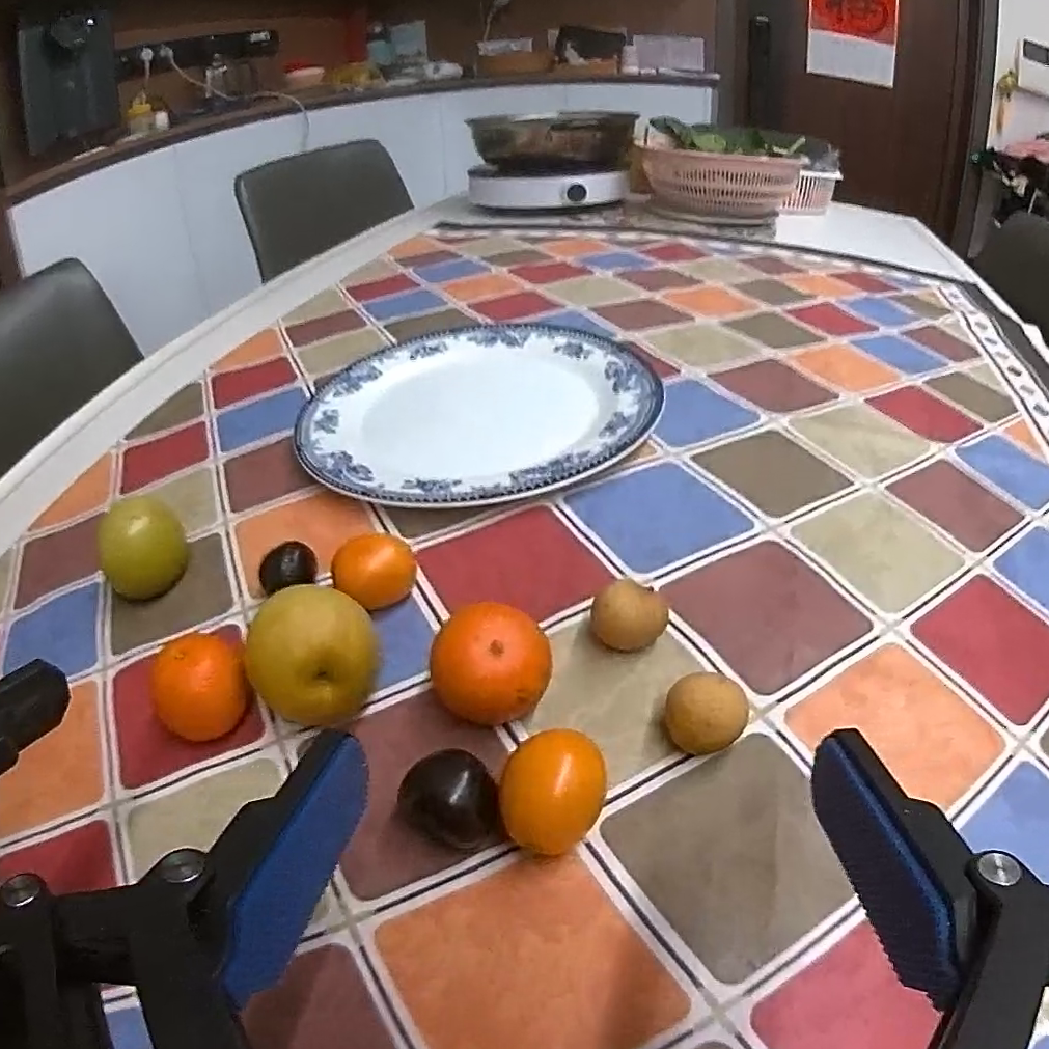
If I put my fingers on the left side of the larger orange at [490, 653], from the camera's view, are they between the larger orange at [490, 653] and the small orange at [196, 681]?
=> Yes.
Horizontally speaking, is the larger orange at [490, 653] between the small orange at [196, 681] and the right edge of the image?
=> Yes.
